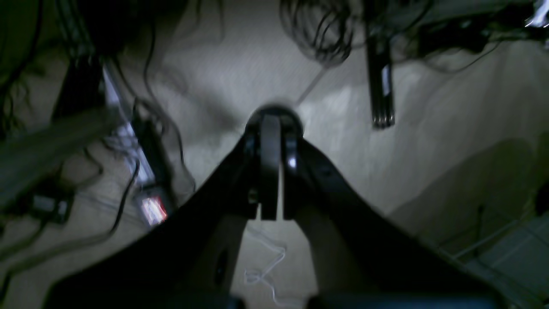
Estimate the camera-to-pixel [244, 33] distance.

0.734 metres

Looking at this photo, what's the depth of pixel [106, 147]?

0.708 metres

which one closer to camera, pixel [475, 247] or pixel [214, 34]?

Pixel [214, 34]

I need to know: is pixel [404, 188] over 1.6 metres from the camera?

No

